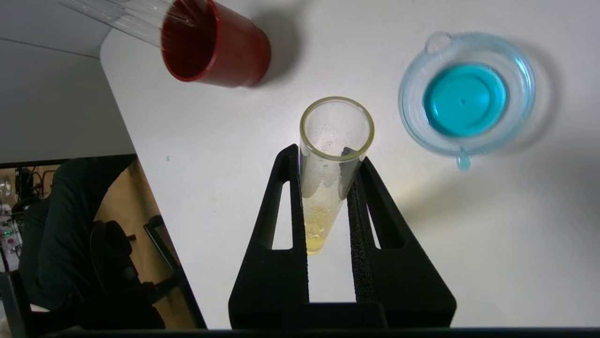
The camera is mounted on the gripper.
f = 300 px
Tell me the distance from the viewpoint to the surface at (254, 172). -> 37.6 centimeters
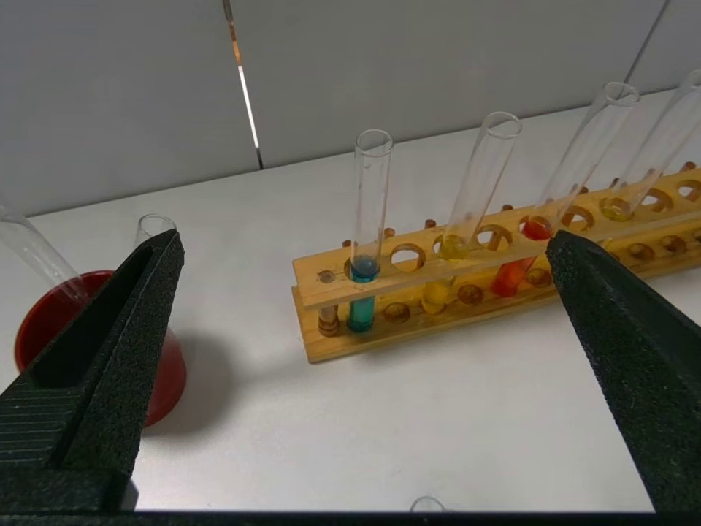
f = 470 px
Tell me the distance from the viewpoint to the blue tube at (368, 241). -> 26.7 centimeters
